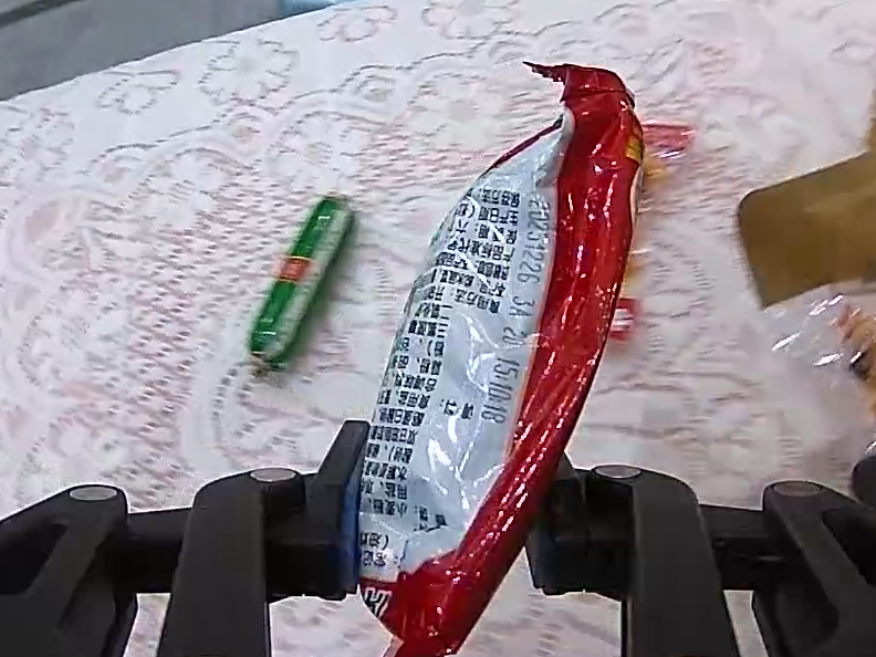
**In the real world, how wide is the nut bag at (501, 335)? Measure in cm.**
2.8 cm.

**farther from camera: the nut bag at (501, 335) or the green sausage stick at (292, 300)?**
The green sausage stick.

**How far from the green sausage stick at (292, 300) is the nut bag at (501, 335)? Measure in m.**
0.227 m.

